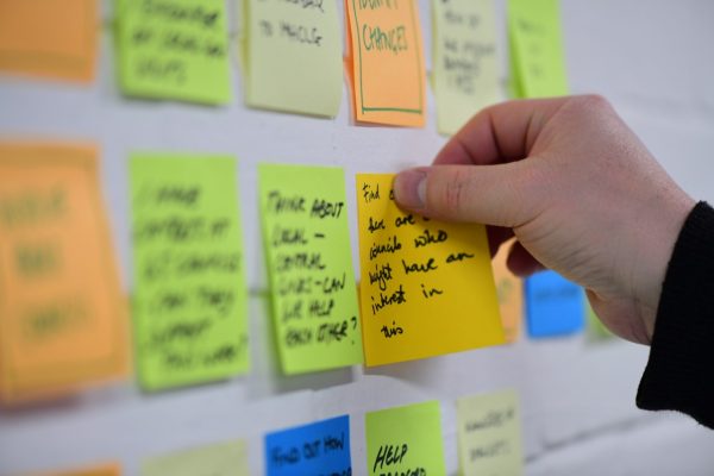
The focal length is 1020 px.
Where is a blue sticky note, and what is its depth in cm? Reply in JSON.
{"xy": [553, 305], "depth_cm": 72.6}
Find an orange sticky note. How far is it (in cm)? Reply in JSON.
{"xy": [508, 294], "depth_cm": 68.9}
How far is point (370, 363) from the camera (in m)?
0.58
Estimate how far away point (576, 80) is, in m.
0.76
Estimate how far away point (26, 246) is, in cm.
46.5
